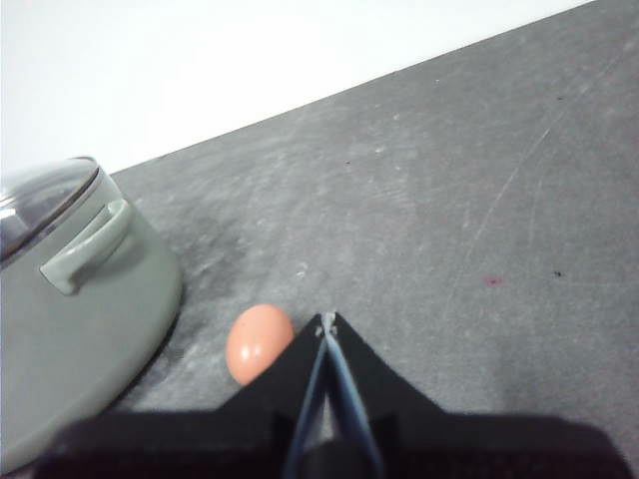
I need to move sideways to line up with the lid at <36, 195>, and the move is 27.4 cm left.
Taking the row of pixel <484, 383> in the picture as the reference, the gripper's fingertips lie above it.
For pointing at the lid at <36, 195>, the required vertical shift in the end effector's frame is down.
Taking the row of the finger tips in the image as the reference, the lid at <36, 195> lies above it.
